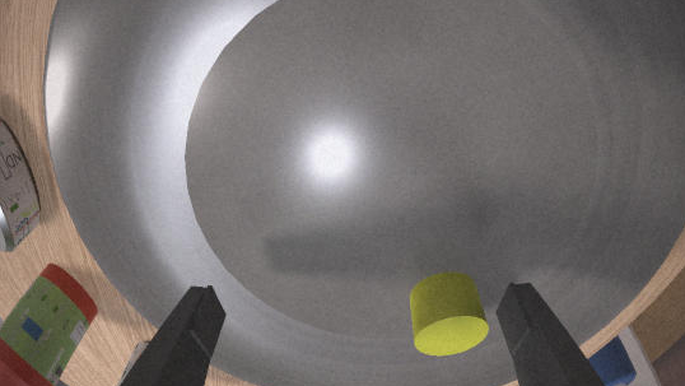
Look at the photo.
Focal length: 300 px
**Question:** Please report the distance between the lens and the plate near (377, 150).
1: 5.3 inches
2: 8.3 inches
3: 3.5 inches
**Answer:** 3

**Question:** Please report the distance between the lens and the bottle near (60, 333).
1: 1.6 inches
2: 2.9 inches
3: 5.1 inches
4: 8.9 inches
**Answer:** 3

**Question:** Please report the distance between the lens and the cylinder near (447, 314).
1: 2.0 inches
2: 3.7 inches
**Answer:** 2

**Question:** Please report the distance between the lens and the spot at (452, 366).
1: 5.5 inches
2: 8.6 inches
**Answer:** 1

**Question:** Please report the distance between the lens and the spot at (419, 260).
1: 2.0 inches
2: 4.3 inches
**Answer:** 2

